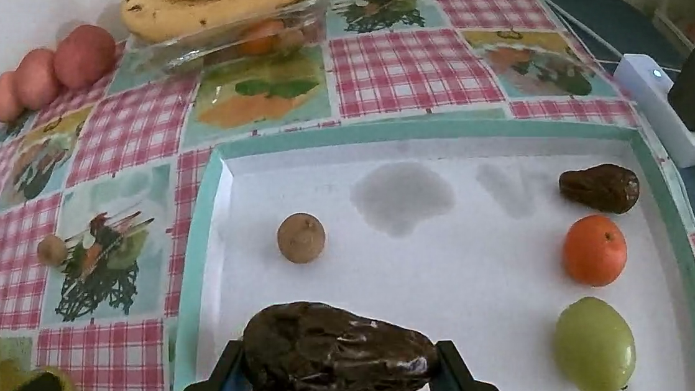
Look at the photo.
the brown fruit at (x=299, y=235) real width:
25 mm
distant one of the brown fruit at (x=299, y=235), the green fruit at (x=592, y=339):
The brown fruit
